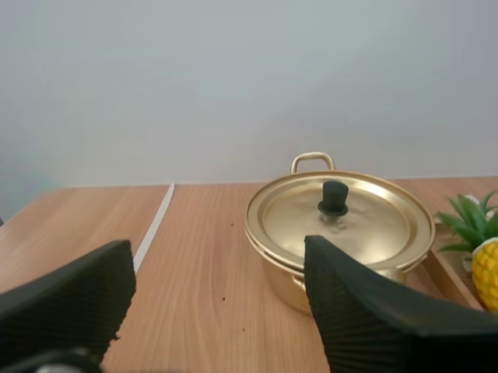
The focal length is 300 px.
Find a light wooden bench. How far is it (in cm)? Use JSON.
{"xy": [202, 273], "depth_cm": 32.5}
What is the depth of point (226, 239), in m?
0.38
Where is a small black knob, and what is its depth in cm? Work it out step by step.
Position in the image: (334, 197)
Opposite edges: (332, 215), (333, 181)
Span in the image = √((333 - 332)² + (215 - 181)²) = 34 px
True span ≈ 3.2 cm
Distance from the camera = focal length × true span / span in the image = 300 × 3.2 / 34 = 28.2 cm
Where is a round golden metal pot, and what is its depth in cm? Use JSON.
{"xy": [282, 283], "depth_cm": 26.3}
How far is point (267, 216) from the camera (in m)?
0.30
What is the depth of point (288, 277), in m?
0.25
